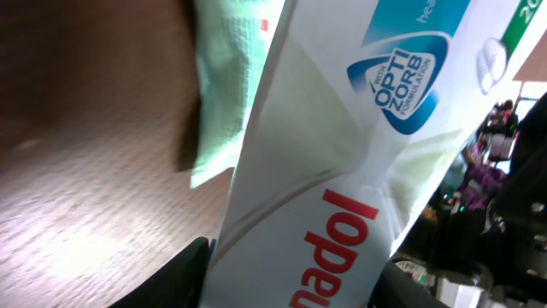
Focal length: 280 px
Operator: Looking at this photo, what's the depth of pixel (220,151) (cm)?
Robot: 15.4 centimetres
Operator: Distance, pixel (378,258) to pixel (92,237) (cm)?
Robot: 12.3 centimetres
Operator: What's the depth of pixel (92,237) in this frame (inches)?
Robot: 4.9 inches
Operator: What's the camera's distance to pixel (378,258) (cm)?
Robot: 6.2 centimetres
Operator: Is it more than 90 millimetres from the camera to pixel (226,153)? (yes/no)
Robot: yes
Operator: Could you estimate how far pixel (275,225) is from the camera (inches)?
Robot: 2.6 inches
